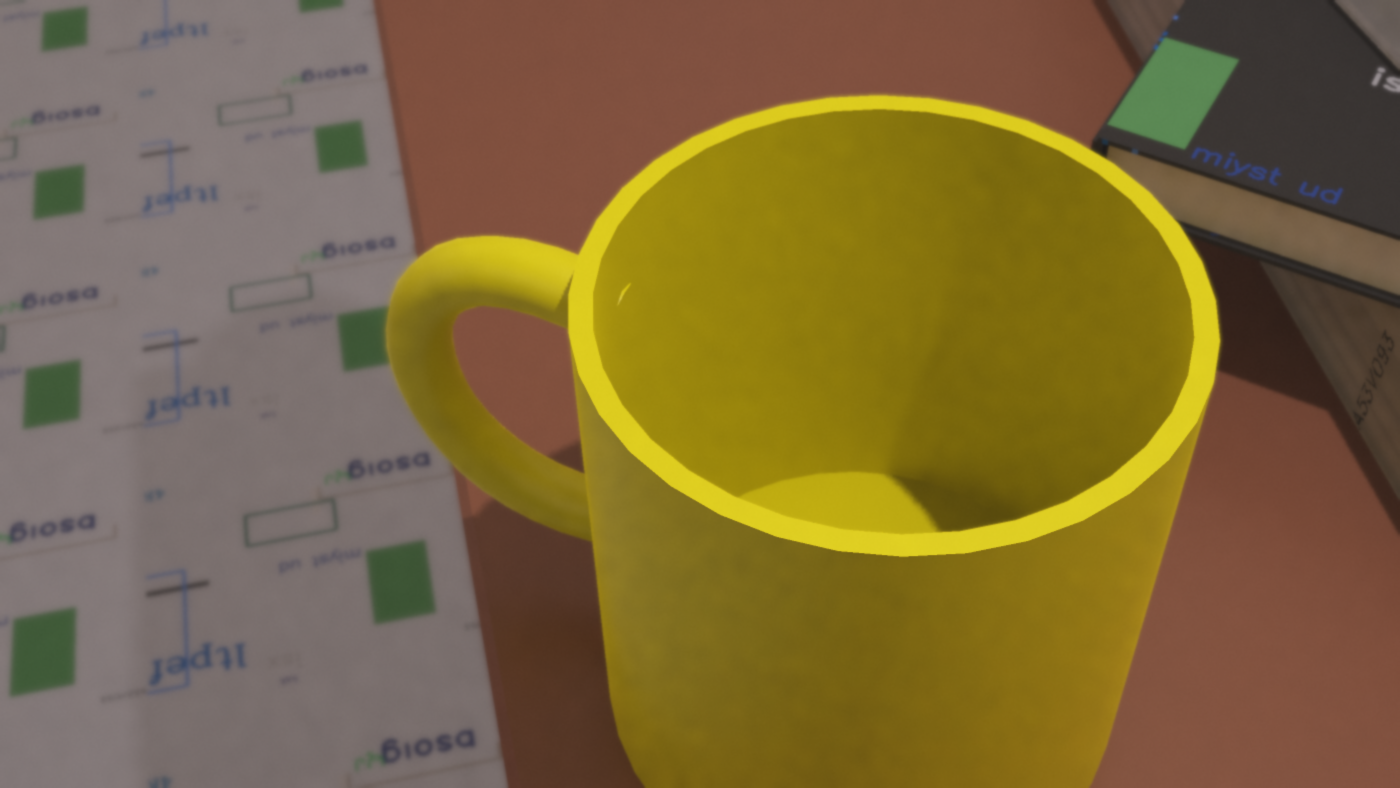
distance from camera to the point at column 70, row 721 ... 1274 millimeters
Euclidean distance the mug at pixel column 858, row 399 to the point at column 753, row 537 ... 95 millimeters
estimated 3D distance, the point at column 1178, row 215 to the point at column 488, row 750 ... 1025 millimeters
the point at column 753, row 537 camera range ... 190 millimeters
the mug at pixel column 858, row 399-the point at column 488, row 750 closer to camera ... the mug at pixel column 858, row 399
